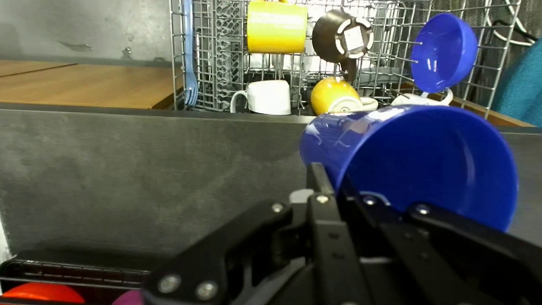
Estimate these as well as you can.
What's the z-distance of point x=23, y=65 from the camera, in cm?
~102.4 centimetres
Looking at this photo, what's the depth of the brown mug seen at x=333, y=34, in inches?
~20.0 inches
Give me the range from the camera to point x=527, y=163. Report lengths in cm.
~43.0 centimetres
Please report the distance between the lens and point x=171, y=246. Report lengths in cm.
~48.2 centimetres
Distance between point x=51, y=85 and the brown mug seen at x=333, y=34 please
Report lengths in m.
~0.650 metres
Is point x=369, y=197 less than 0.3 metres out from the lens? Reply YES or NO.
YES
